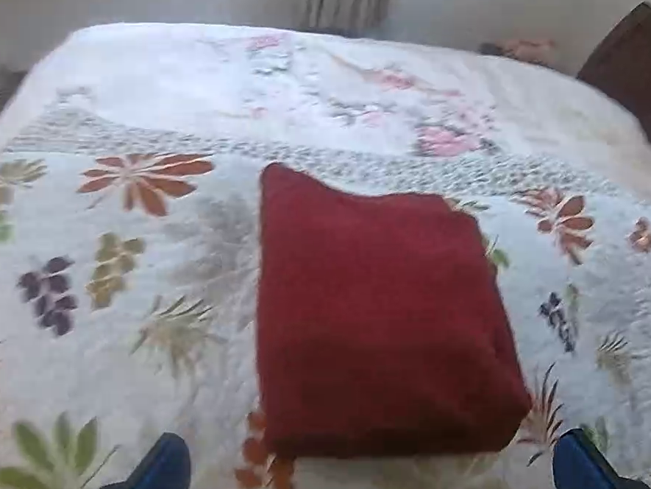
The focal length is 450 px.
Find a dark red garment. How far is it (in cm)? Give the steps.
Pixel: (385, 343)
Edge pixels: (257, 310), (503, 310)
Apparent size = 503 - 257 = 246 px
True size: about 23.0 cm
Depth = focal length * true size / apparent size = 450 * 23.0 / 246 = 42.1 cm
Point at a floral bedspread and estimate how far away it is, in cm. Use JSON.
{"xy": [75, 300], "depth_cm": 37.9}
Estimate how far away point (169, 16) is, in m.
1.55
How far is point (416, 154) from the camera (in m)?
0.98
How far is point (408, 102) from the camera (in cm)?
110.2
